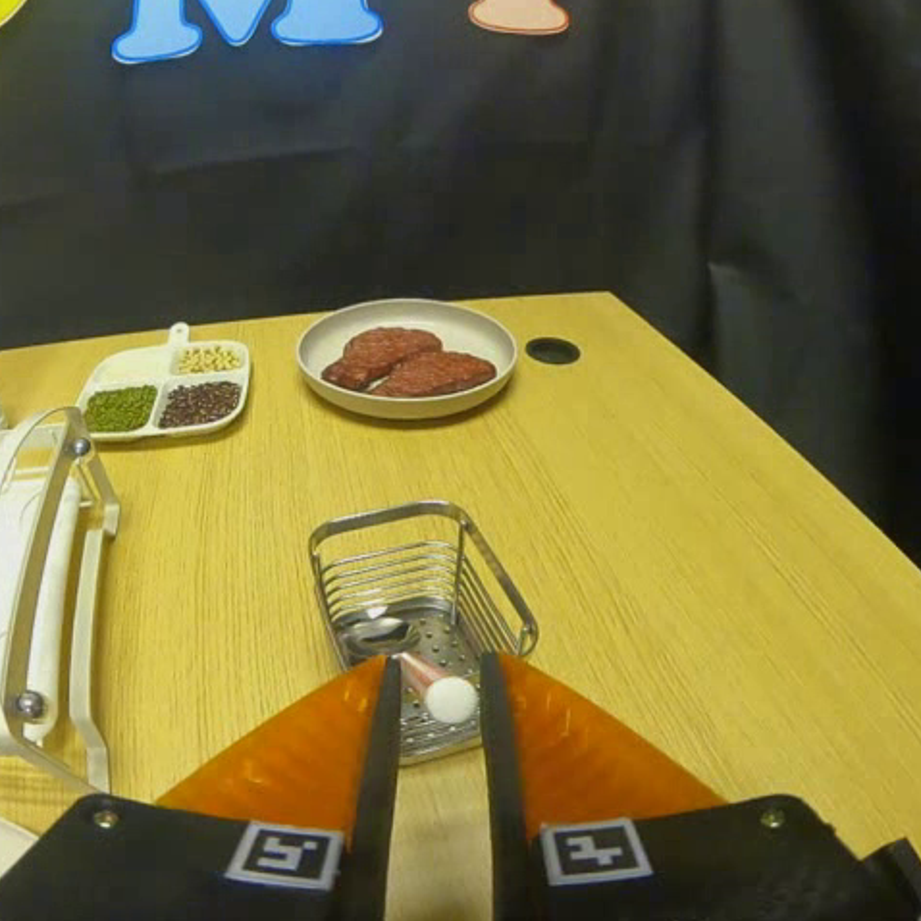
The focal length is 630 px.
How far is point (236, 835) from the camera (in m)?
0.06
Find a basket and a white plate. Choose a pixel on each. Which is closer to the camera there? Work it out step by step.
Basket: pixel (411, 582), depth ≈ 31.6 cm
White plate: pixel (473, 332), depth ≈ 62.2 cm
Depths: 31.6 < 62.2
Answer: basket
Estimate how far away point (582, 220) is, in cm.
93.0
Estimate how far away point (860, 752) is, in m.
0.22
